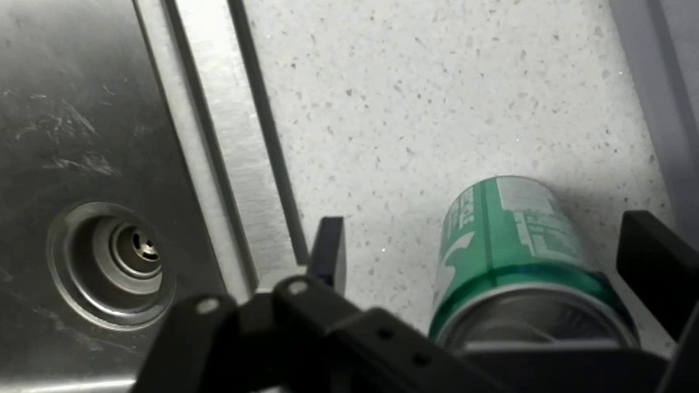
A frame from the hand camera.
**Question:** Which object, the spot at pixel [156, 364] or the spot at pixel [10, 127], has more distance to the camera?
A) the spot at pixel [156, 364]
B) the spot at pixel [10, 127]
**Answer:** B) the spot at pixel [10, 127]

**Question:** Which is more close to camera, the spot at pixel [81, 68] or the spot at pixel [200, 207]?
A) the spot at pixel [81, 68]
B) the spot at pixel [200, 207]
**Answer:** B) the spot at pixel [200, 207]

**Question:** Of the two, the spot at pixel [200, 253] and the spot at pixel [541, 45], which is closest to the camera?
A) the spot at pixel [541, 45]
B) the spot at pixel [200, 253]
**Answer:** A) the spot at pixel [541, 45]

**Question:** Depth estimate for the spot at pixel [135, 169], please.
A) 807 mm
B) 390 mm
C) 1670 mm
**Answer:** B) 390 mm

